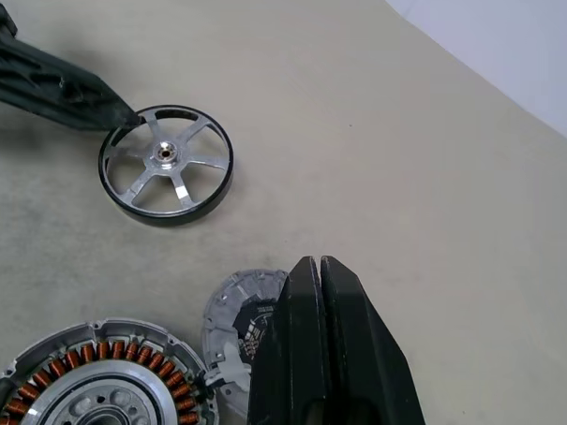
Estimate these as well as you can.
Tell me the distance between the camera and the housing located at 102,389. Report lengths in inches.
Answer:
approximately 5.9 inches
